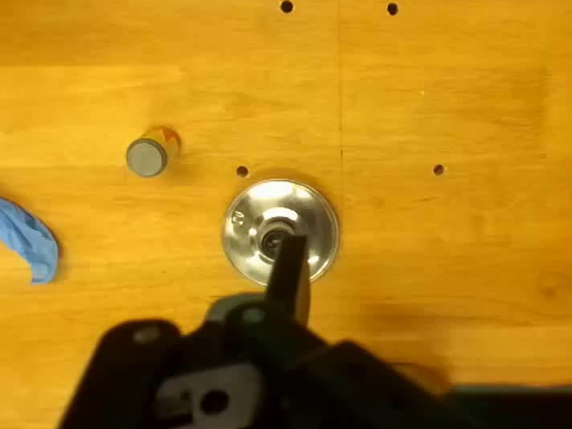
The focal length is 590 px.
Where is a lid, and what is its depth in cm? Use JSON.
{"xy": [259, 210], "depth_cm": 46.9}
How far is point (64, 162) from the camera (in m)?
0.466
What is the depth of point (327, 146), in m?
0.471
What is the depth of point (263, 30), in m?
0.446
